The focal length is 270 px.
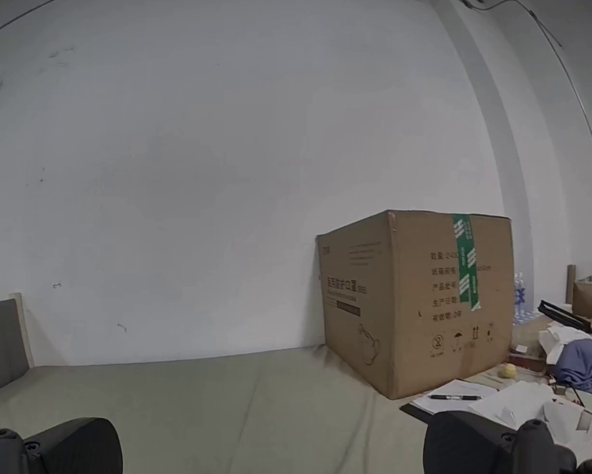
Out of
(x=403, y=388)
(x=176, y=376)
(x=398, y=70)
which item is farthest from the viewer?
(x=398, y=70)

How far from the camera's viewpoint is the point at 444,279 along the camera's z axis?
66.8 centimetres

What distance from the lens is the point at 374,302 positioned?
2.408 feet

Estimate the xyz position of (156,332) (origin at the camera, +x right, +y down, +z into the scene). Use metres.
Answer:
(-0.601, 0.395, 1.021)

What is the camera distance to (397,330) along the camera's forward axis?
62.8 centimetres

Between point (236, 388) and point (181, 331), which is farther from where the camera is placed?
point (181, 331)

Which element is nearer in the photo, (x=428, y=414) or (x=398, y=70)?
(x=428, y=414)

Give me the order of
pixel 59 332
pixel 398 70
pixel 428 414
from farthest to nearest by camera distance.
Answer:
pixel 398 70
pixel 59 332
pixel 428 414

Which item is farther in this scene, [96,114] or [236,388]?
[96,114]

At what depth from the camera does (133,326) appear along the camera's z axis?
99.9 centimetres

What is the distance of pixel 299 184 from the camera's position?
4.077 ft

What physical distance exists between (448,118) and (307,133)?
1.007 m

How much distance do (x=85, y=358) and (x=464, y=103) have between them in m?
2.751

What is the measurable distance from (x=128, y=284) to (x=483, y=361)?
1392mm

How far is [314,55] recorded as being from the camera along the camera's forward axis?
4.470 feet

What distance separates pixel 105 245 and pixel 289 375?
95.6cm

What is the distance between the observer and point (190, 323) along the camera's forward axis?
1060 mm

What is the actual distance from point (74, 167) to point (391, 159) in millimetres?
1589

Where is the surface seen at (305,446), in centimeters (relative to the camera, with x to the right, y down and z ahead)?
(2.9, 41.2, 43.3)

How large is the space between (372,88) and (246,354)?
5.056 feet

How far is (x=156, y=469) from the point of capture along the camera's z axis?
0.330m

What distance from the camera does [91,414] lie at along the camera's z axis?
488 mm

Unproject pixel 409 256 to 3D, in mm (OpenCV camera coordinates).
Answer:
(284, 40, 651)
